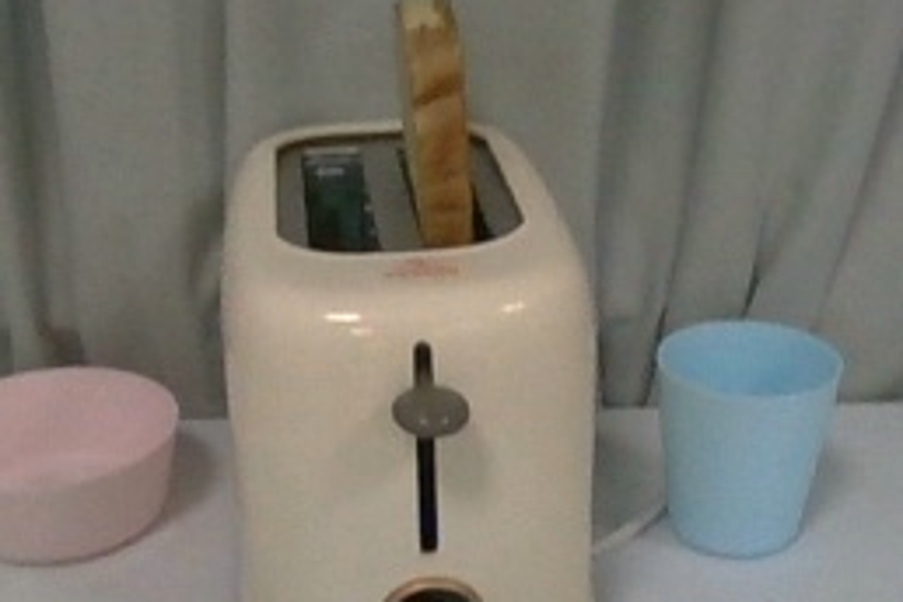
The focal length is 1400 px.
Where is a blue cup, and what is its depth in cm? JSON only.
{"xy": [733, 369], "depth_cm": 62.5}
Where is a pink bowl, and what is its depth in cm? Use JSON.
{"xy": [57, 502], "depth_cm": 59.0}
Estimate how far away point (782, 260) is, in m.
0.66
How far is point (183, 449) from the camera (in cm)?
69.6
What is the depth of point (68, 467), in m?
0.68
